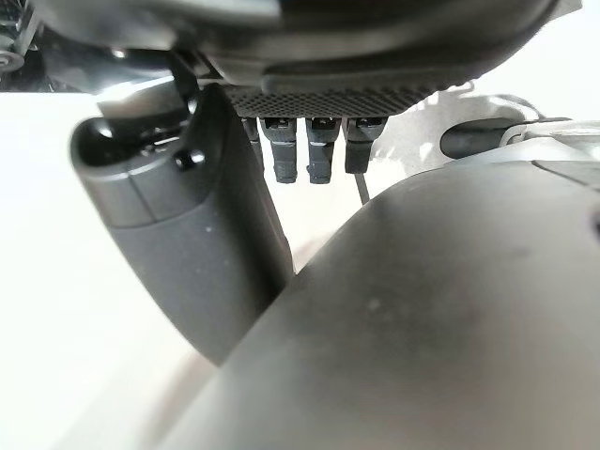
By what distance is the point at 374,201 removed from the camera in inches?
4.56

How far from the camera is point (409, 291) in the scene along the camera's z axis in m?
0.064

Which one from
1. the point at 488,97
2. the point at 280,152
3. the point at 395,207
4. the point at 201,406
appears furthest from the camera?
the point at 488,97

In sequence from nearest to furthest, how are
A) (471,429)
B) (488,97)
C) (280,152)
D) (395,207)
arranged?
(471,429), (395,207), (280,152), (488,97)

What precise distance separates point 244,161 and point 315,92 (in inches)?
0.93

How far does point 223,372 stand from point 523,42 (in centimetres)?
9.0

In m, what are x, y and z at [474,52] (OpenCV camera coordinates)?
(0.031, -0.030, 0.051)

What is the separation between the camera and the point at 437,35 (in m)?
0.047

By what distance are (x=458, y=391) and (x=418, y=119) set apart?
73.4 centimetres

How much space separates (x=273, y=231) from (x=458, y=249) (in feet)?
0.153

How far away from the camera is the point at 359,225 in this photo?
0.324ft

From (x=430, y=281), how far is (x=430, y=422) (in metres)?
0.030

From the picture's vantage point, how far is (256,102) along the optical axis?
74 millimetres

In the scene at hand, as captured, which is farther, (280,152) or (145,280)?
(280,152)

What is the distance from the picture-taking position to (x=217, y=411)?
0.185 ft

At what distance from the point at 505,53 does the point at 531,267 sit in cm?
4.3

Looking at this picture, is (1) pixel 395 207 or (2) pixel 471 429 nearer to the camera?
(2) pixel 471 429

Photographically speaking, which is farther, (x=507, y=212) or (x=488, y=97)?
(x=488, y=97)

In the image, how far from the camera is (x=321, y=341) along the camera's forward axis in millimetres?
59

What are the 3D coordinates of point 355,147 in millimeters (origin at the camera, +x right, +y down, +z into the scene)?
(29, -40, 149)

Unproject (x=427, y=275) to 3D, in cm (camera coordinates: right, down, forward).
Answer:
(3.0, 1.2, 6.7)

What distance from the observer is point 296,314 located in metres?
0.069

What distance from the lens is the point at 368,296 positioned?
0.067m
